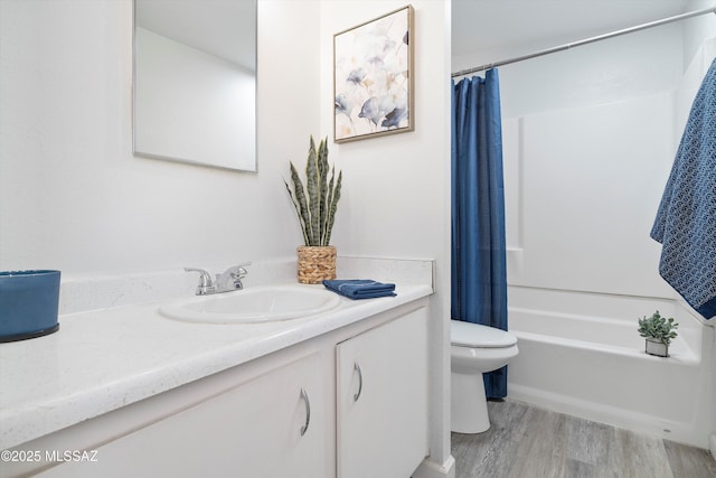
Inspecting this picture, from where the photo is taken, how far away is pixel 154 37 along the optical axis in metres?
1.10

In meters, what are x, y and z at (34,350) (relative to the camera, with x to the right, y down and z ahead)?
(-0.58, 0.20, 0.63)

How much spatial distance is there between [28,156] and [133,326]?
0.51 m

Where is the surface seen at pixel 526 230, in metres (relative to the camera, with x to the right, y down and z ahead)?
(1.34, -0.07, 2.79)

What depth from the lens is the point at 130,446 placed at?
1.69 ft

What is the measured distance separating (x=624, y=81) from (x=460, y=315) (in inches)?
80.8

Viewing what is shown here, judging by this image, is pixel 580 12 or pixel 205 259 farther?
pixel 580 12

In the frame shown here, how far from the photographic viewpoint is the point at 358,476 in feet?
3.28

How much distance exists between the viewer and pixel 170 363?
568 mm

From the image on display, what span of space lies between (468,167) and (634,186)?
50.1 inches

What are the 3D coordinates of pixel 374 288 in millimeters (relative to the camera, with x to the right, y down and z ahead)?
(53, 162, 1150)

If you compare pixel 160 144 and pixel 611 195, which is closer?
pixel 160 144

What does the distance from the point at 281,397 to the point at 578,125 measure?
2.85 m

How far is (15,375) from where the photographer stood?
0.52 m

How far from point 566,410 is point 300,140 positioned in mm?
2080

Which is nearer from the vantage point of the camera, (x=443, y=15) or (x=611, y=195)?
(x=443, y=15)

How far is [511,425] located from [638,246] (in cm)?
155

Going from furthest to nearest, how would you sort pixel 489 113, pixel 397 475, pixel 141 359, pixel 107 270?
pixel 489 113 > pixel 397 475 > pixel 107 270 > pixel 141 359

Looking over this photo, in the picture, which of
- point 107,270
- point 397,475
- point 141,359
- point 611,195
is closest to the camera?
point 141,359

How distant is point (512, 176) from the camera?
9.34 feet

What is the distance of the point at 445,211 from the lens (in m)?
1.42

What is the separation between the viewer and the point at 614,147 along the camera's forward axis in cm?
250

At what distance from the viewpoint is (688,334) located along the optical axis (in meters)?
1.92
